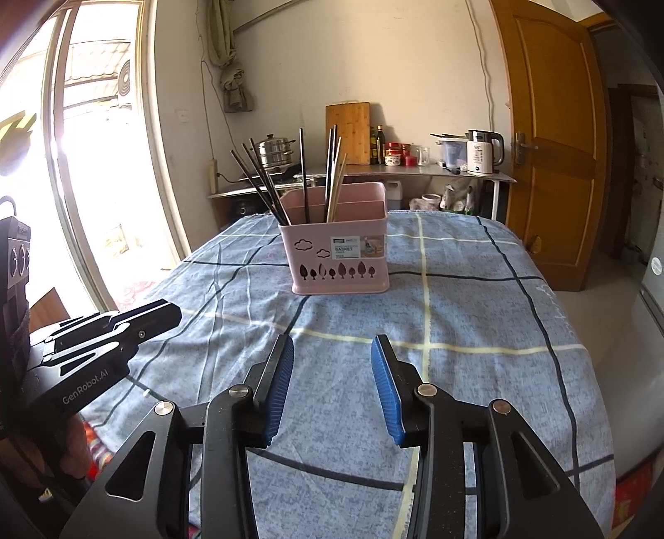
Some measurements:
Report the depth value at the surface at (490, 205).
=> 51.2 inches
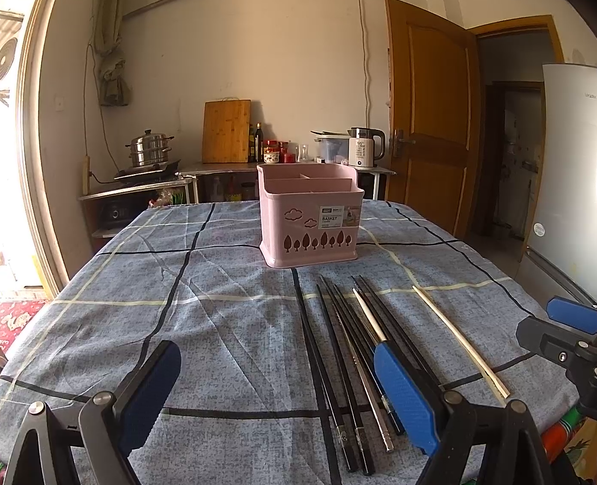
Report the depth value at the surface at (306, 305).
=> 11.8 inches
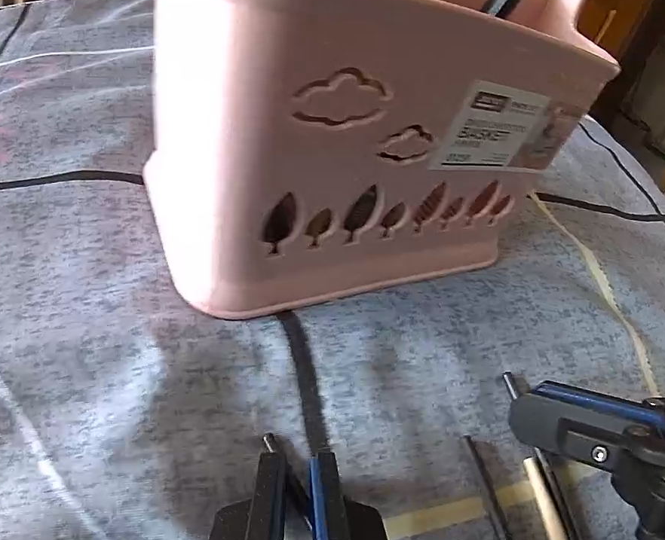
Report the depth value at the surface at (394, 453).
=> 5.2 inches
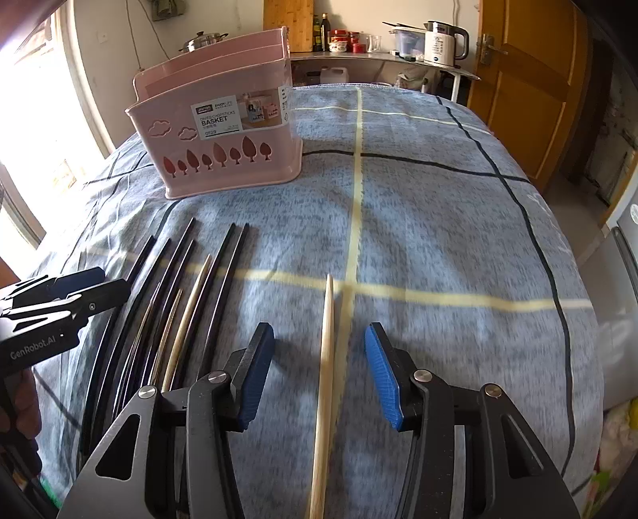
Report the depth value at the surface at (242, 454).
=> 3.6 inches
